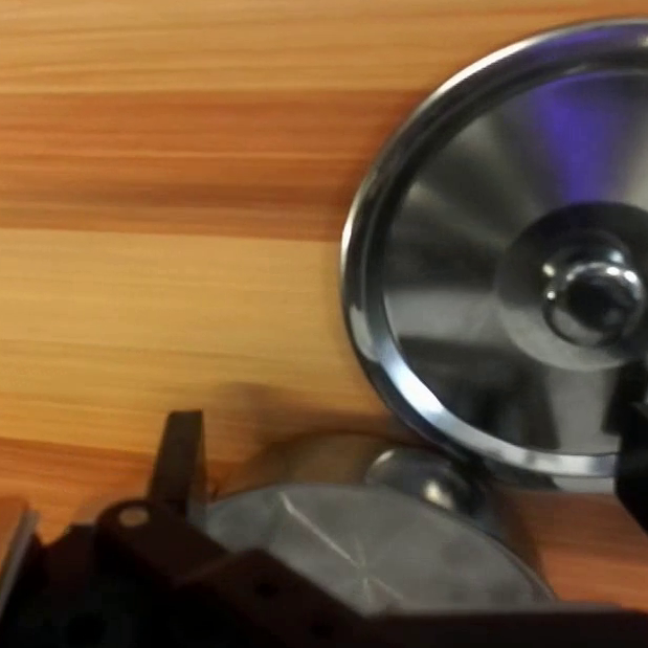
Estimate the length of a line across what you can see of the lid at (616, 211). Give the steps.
Physical span ~ 8.7 cm
Endpoints: (616, 21), (616, 450)
Span in pixels = 450 - 21 = 429 px
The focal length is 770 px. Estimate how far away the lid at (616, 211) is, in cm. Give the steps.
Depth = focal length * physical span / span in pixels = 770 * 8.7 / 429 = 15.6 cm
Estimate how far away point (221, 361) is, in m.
0.183
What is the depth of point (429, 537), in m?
0.156
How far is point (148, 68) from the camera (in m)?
0.157
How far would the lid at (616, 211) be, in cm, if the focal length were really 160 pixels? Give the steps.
Depth = focal length * physical span / span in pixels = 160 * 8.7 / 429 = 3.2 cm
